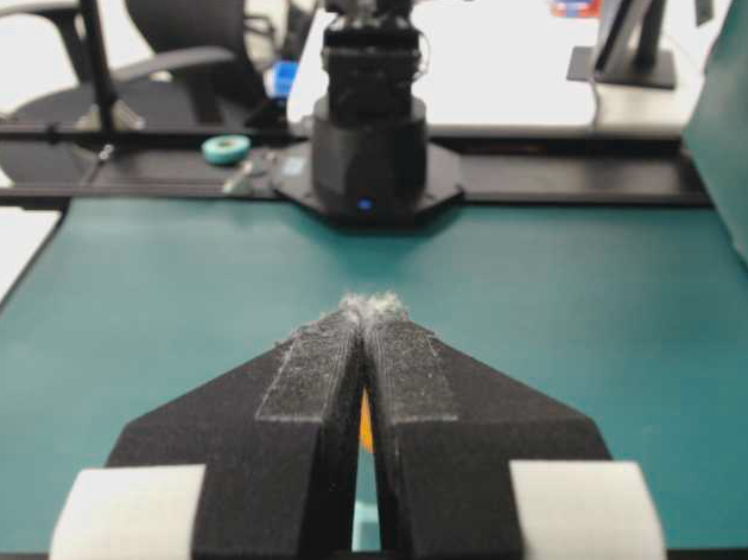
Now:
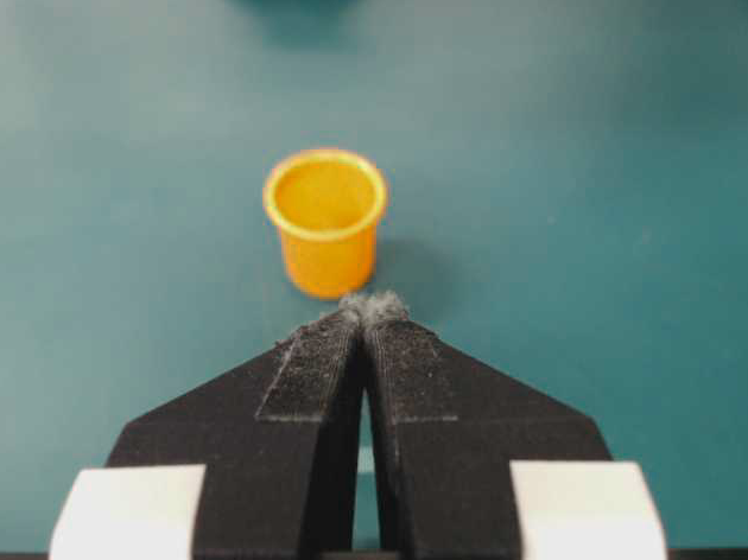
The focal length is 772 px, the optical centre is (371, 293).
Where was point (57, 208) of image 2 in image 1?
[179, 379]
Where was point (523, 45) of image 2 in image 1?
[546, 289]
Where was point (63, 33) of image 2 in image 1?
[191, 263]
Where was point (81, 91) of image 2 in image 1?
[202, 302]
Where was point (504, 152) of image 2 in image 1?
[531, 361]
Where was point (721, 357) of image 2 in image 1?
[713, 520]
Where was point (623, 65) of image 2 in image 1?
[627, 307]
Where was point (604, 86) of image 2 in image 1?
[612, 320]
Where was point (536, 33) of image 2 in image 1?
[556, 282]
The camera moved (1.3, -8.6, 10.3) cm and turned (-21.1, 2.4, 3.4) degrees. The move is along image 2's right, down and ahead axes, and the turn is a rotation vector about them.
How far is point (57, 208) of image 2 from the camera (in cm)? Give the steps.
Same point in image 1: (179, 379)
Lens distortion: small
Corrected for the turn = (179, 379) rotated by (21.1, -2.4, -3.4) degrees = (136, 102)
Parallax in y = 102 − 208 = -106 px
Pixels from centre = 102 − 293 = -191 px
Depth = (focal length × move down − pixels from centre × move ahead) ÷ parallax = (772 × (-8.6) − (-191) × 10.3) ÷ (-106) = (-6639.2 − (-1967.3)) ÷ (-106) = -4671.9 ÷ (-106) = 44.1 cm
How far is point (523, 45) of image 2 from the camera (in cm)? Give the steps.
Same point in image 1: (546, 289)
Lens distortion: small
Corrected for the turn = (546, 289) rotated by (21.1, -2.4, -3.4) degrees = (514, -19)
Parallax in y = -19 − 45 = -64 px
Pixels from centre = -19 − 293 = -312 px
Depth = (focal length × move down − pixels from centre × move ahead) ÷ parallax = (772 × (-8.6) − (-312) × 10.3) ÷ (-64) = (-6639.2 − (-3213.6)) ÷ (-64) = -3425.6 ÷ (-64) = 53.5 cm
